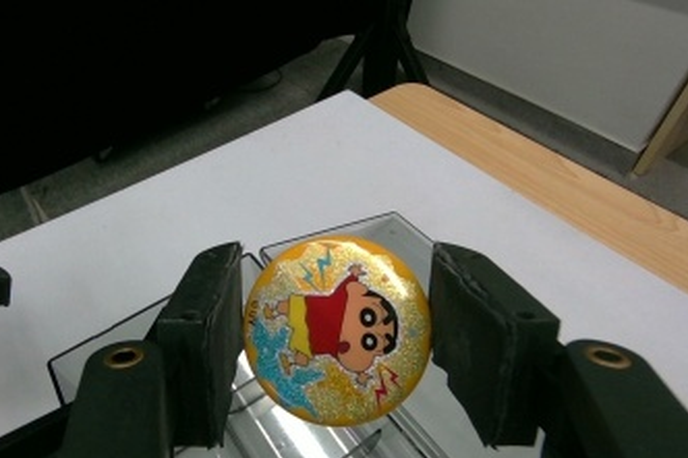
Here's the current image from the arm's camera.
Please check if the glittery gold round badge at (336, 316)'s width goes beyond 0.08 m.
no

